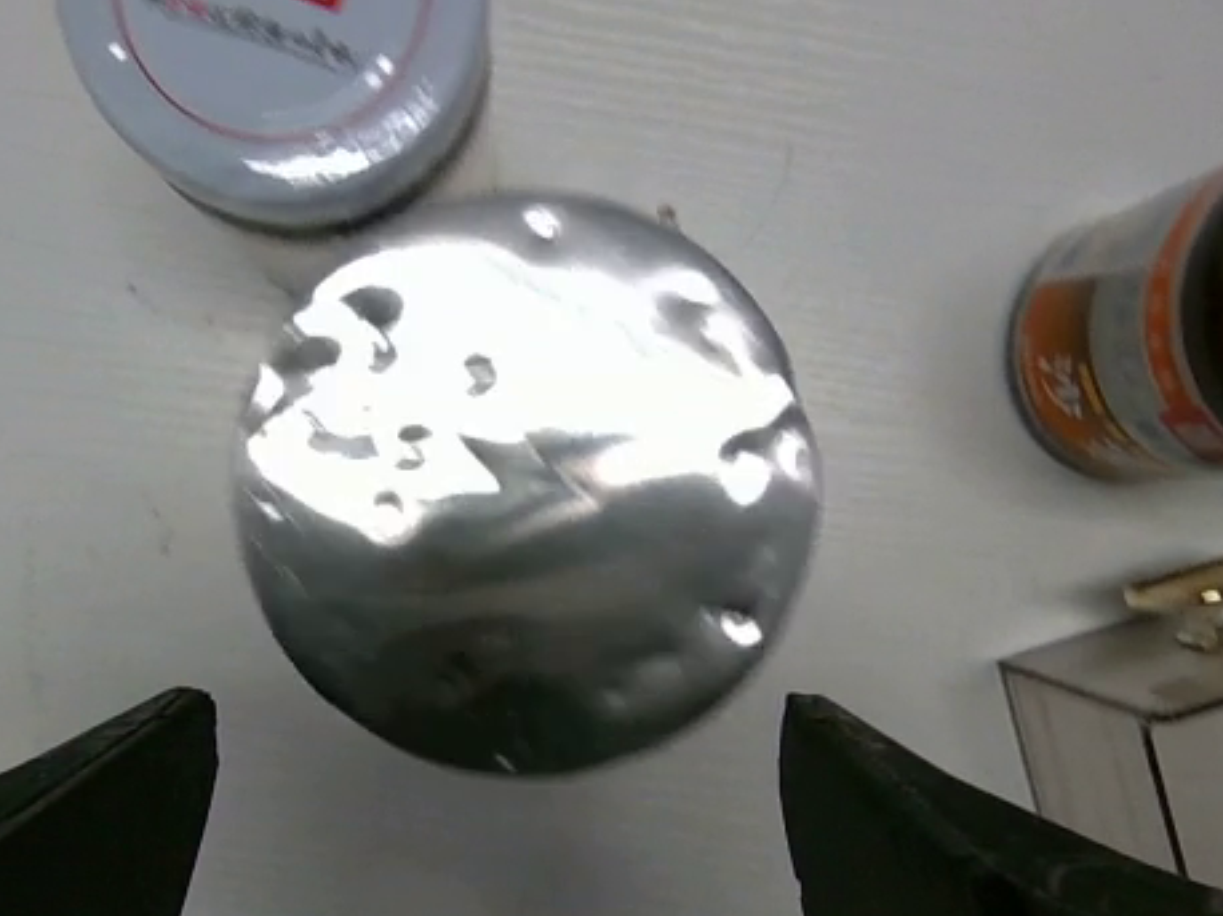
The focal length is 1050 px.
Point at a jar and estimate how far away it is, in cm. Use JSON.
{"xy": [297, 86], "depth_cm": 14.8}
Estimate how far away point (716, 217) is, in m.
0.245
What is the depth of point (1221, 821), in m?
0.262
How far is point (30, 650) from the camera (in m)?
0.250
